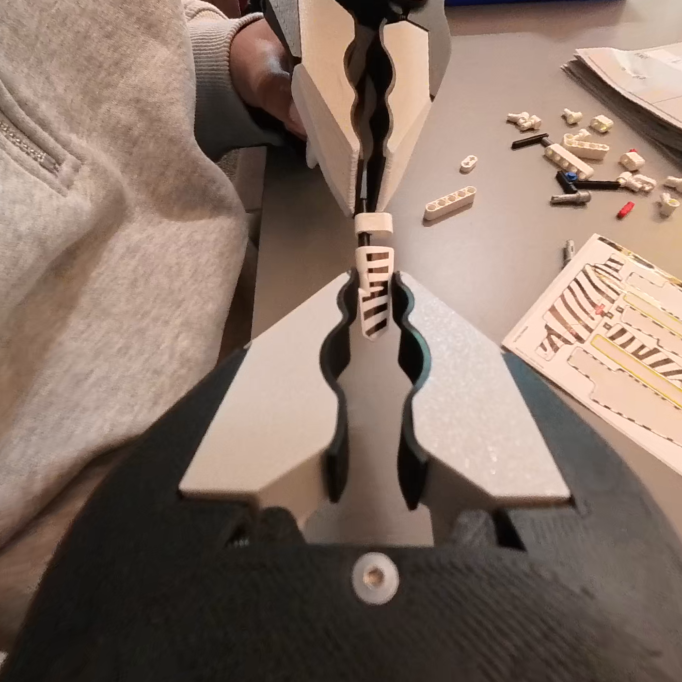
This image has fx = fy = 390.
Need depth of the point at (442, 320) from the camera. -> 10.2 cm
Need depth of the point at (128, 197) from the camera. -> 19.3 cm
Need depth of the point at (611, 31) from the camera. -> 35.7 cm
